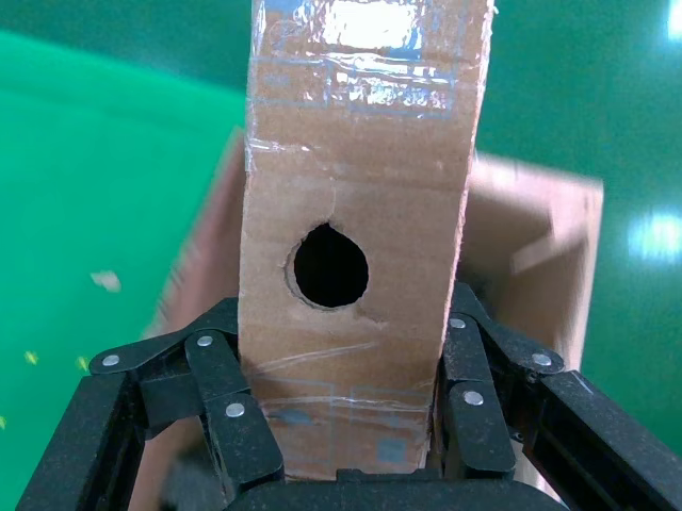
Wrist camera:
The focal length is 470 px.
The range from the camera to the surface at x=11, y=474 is 489 millimeters.
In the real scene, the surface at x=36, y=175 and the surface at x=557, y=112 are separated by 627 millimeters, point to point.
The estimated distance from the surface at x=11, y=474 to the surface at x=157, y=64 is 498 millimeters.
